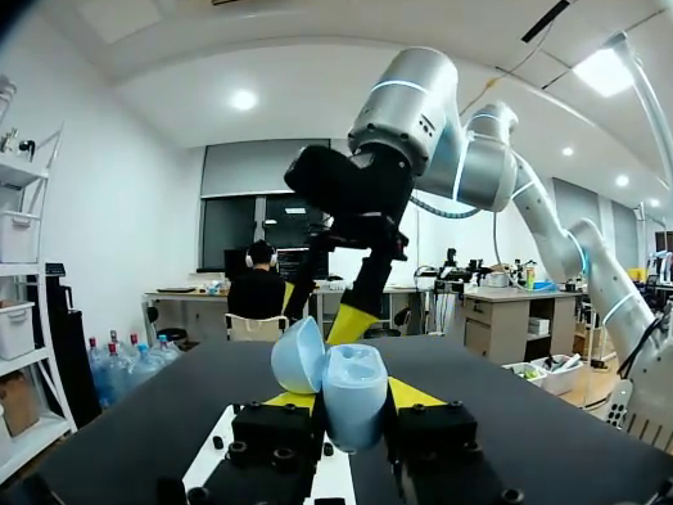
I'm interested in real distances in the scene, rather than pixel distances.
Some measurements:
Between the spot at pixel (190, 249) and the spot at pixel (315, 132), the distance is 2.017 m.
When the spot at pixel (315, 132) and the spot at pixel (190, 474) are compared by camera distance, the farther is the spot at pixel (315, 132).
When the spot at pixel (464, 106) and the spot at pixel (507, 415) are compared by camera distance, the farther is the spot at pixel (464, 106).
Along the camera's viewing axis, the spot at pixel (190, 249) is 2.986 m out.
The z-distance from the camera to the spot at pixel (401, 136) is 0.241 m.
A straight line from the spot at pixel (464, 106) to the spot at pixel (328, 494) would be 2.669 m long.
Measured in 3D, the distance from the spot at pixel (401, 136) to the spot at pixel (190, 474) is 0.383 m.
